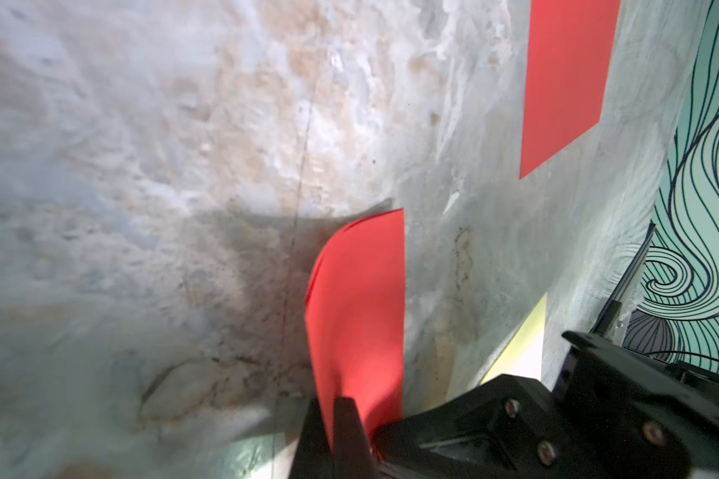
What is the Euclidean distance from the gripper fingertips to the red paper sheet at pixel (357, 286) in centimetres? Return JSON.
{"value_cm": 4.1}
